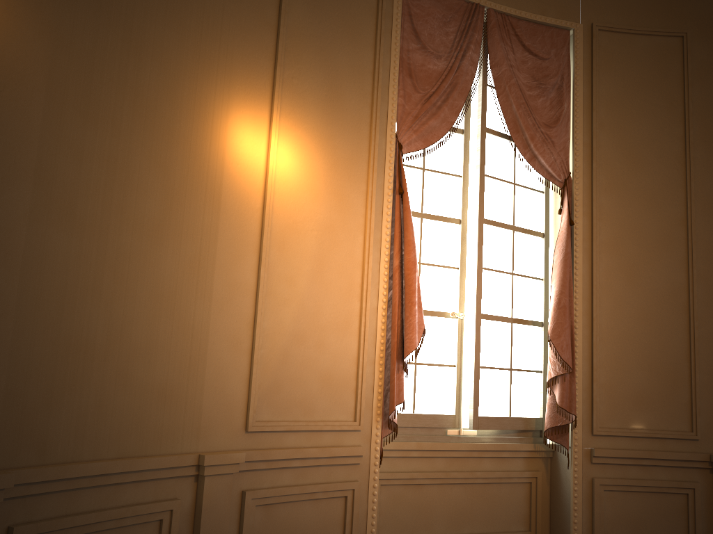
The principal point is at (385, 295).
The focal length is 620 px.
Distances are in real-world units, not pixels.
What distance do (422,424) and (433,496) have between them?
44cm

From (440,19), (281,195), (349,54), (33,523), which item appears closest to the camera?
(33,523)

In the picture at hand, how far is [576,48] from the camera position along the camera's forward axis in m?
4.26

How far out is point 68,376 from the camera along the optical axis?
7.15 ft

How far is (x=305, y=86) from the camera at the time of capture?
128 inches

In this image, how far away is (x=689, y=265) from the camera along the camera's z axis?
4085 mm

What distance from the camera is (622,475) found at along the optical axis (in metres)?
3.89

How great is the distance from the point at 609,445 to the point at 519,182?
1.82 m

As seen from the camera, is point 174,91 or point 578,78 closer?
point 174,91

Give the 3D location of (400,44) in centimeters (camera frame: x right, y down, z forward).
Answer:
(9, -152, 372)

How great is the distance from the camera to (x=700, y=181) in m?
4.18

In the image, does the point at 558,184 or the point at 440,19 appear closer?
the point at 440,19

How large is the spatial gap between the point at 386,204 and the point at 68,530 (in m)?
2.24

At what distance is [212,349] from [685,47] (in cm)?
382

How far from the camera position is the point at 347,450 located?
126 inches

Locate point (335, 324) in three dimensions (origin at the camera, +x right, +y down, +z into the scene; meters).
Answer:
(-0.26, 0.15, 3.26)

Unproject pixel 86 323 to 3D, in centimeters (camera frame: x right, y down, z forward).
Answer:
(-109, 10, 225)

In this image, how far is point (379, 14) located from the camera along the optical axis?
3623 mm

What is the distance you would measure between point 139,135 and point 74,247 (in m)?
0.56

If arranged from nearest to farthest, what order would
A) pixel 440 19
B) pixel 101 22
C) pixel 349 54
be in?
pixel 101 22 < pixel 349 54 < pixel 440 19

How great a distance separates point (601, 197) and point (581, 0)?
1.42 meters

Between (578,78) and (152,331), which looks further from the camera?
(578,78)

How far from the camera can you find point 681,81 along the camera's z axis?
429 centimetres
